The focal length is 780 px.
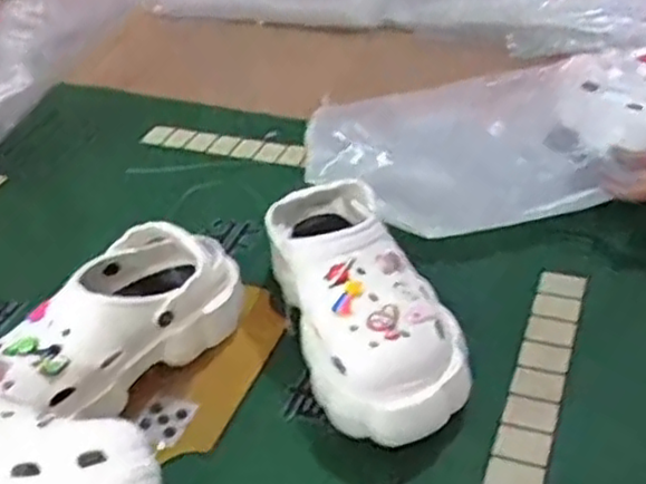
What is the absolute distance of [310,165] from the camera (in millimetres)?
869

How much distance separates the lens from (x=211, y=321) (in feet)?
2.12

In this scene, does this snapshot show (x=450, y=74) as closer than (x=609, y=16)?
No

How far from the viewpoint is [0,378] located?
0.57 meters

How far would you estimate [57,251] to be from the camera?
2.648 ft

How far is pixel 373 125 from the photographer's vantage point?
2.809ft

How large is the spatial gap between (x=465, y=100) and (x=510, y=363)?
13.46 inches

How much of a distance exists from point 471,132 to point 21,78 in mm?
466

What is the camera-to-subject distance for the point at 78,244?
0.81m

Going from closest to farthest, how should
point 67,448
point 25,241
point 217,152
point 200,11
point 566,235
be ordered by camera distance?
1. point 67,448
2. point 566,235
3. point 25,241
4. point 217,152
5. point 200,11

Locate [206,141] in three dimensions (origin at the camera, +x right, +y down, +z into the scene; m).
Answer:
(-0.140, -0.122, 0.952)

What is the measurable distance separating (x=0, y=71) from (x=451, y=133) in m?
0.46

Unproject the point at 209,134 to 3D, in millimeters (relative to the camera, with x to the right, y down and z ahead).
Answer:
(-138, -130, 952)

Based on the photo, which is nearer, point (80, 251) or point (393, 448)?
point (393, 448)

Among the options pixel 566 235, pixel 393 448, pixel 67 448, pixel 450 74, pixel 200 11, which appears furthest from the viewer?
pixel 200 11

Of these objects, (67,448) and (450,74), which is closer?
(67,448)

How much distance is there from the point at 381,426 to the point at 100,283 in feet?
0.90

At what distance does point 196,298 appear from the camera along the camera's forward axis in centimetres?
63.1

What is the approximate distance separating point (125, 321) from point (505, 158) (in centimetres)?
40.3

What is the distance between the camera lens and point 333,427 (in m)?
0.59

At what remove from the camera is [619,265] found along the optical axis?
72.1 cm

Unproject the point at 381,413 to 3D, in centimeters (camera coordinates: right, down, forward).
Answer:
(4.2, 12.4, 56.3)

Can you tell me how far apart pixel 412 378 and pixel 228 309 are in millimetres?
179
